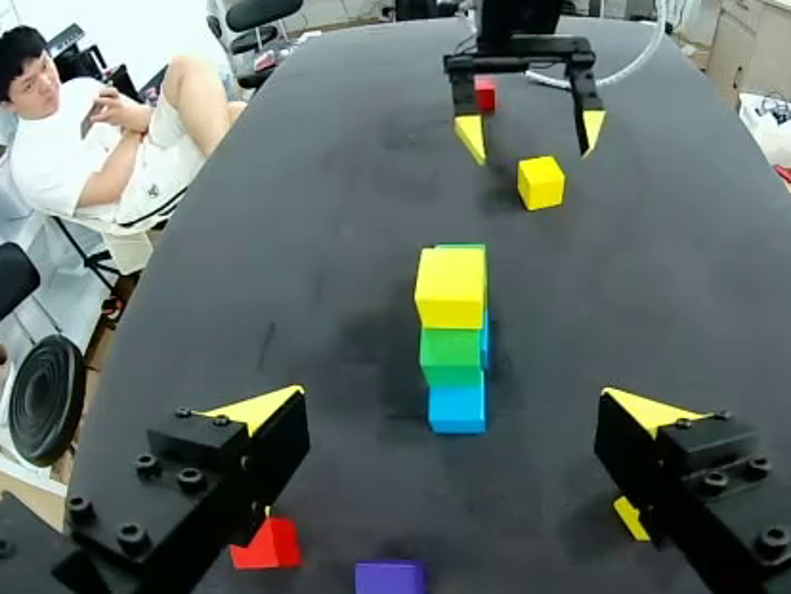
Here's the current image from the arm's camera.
**Question:** What depth would a depth sensor at the camera report for the purple cube?
Options: 31.2 cm | 68.0 cm | 14.4 cm
**Answer:** 14.4 cm

**Question:** Before I do anything, I need to know how wide the pyramid is.
Options: 8.6 cm | 5.5 cm | 3.5 cm | 13.5 cm
**Answer:** 3.5 cm

**Question:** Could you tell me how far apart the purple cube seen at (388, 589) and the pyramid seen at (455, 344) really are?
Options: 13.6 cm | 4.1 cm | 7.5 cm | 2.2 cm
**Answer:** 13.6 cm

